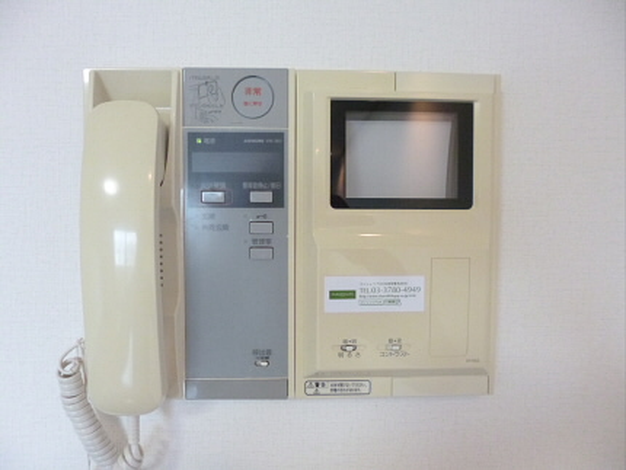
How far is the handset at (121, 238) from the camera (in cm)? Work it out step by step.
Opposite edges: (121, 101), (121, 416)
True size ≈ 21.1 cm
Apparent size = 416 − 101 = 315 px
Focal length ≈ 430 px
Distance from the camera = focal length × true size ÷ apparent size = 430 × 21.1 ÷ 315 = 28.8 cm
